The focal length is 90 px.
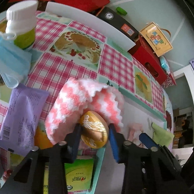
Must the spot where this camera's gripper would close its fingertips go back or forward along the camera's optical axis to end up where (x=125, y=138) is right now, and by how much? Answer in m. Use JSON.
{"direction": "forward", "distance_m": 0.051}

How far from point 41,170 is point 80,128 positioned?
6.8cm

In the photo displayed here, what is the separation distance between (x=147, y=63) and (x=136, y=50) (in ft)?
0.32

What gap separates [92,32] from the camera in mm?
235

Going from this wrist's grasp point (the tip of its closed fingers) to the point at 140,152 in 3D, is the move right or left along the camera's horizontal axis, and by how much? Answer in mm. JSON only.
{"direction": "right", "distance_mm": 44}

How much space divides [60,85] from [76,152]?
0.359ft

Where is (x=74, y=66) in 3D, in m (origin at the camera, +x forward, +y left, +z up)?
(0.171, 0.044, 0.060)

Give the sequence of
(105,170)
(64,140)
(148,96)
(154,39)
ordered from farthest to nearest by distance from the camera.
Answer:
(154,39), (148,96), (105,170), (64,140)

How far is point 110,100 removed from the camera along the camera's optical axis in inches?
4.71

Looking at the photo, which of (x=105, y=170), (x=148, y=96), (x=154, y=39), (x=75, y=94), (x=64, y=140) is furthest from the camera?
(x=154, y=39)

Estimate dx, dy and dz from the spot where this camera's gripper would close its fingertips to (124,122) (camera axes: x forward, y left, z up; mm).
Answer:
(62, -66, -13)

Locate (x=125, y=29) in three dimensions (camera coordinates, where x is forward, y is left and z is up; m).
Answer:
(0.278, -0.115, 0.269)

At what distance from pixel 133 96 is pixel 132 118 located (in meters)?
0.06

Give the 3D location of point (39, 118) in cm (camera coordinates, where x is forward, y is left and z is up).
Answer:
(10.6, 7.9, -2.8)

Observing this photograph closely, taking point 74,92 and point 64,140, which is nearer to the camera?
point 64,140

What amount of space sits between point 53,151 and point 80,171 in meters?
0.07

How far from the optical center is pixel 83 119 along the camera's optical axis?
4.43 inches

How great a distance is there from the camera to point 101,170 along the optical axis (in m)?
0.13

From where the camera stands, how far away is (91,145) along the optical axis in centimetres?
11.2

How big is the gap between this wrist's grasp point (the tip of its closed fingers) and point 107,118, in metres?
0.03

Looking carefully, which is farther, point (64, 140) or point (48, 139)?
point (48, 139)

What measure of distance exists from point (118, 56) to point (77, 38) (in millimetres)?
134

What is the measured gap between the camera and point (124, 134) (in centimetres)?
18.1

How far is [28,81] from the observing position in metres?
0.12

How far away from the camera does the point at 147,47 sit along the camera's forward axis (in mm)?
398

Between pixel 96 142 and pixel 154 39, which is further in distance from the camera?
pixel 154 39

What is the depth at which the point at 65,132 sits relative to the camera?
0.10 meters
